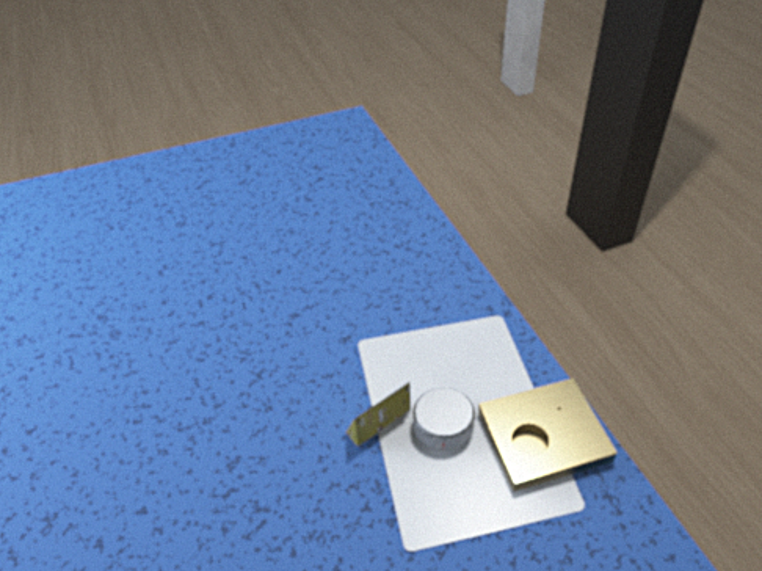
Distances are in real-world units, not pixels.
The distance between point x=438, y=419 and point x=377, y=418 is 0.082 meters.
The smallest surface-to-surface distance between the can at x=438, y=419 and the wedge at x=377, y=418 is 0.011 meters.
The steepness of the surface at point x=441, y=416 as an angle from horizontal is 0 deg.
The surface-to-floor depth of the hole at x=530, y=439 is 0.020 meters.
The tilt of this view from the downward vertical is 46 deg.
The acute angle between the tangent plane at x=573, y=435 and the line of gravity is 90 deg.
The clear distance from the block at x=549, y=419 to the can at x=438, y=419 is 0.011 meters.
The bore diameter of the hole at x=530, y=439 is 0.052 meters.
